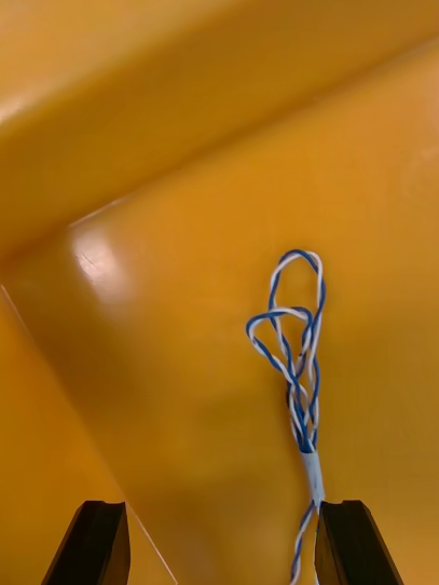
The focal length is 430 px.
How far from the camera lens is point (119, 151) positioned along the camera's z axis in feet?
0.27

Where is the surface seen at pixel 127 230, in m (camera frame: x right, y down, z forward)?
(-0.026, -0.018, 0.123)

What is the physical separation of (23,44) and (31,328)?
9.7 centimetres

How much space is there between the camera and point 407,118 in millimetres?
109

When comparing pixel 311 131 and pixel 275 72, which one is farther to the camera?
pixel 311 131

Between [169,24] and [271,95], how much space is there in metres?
0.05

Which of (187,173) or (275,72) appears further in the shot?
(187,173)

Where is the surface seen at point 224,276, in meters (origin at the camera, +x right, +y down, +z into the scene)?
(0.002, -0.004, 0.123)

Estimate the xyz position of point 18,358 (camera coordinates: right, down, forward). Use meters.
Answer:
(-0.061, 0.020, 0.128)

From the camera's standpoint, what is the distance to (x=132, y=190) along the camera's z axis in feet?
0.39

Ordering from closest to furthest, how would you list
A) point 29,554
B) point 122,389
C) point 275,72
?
1. point 275,72
2. point 29,554
3. point 122,389

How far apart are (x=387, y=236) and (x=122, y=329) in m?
0.08

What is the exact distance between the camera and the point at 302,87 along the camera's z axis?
9.8 centimetres

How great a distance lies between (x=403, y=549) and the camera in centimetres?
13.5

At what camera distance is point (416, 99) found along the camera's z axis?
0.353 feet

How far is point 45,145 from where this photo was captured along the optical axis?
6.6 cm

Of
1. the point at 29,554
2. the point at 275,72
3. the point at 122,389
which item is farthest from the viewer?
the point at 122,389

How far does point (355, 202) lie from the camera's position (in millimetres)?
114

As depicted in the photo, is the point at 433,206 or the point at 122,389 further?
the point at 122,389

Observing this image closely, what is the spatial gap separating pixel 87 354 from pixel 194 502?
0.201ft

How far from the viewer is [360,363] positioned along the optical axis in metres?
0.12

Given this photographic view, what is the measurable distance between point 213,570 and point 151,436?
5.6cm

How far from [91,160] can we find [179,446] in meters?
0.09
